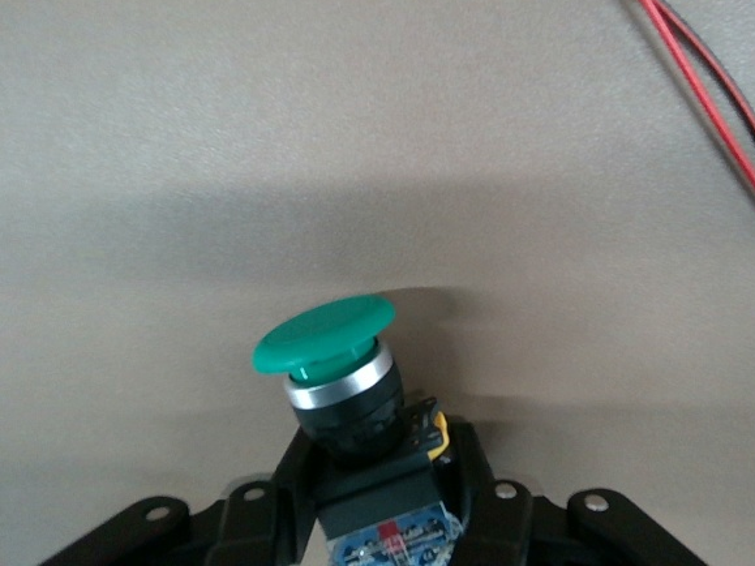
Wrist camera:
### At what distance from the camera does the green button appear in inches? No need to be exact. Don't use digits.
five inches

